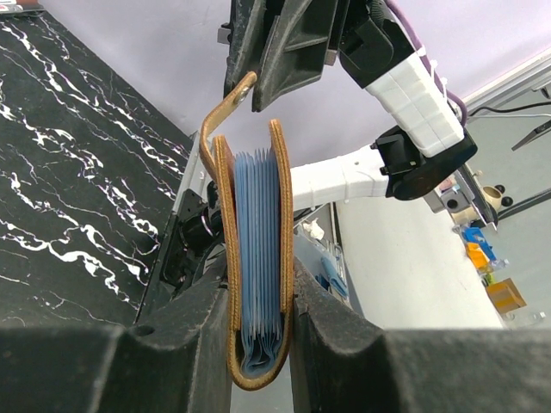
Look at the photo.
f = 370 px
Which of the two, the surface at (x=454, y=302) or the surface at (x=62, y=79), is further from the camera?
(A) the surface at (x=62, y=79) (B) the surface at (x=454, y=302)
(B)
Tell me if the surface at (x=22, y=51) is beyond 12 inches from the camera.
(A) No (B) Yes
(B)
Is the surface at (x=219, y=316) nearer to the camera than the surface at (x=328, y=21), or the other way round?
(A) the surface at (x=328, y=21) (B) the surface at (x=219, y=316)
(B)
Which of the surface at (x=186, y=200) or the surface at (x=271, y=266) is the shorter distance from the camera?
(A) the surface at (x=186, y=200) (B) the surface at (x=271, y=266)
(B)
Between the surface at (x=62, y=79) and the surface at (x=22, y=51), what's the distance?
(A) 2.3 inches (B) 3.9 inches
(A)
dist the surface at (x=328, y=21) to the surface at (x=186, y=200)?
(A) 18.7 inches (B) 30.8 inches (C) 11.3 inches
(A)
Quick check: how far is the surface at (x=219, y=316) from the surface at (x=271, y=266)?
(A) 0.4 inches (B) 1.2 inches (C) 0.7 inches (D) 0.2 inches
(B)
